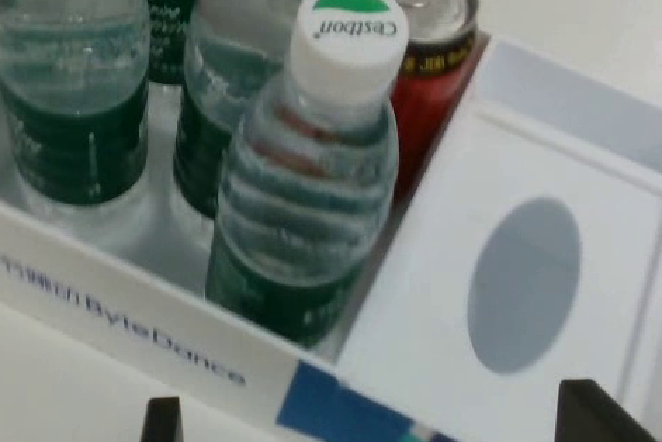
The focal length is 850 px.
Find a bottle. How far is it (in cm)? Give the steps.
Pixel: (311, 161)
Opposite edges: (242, 121), (392, 192)
Size in the image = sqrt((392 - 242)^2 + (192 - 121)^2) = 166 px
True size ≈ 5.6 cm
Distance = focal length * true size / size in the image = 850 * 5.6 / 166 = 28.7 cm
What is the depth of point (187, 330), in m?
0.337
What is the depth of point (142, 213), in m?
0.421
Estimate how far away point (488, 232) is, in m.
0.346
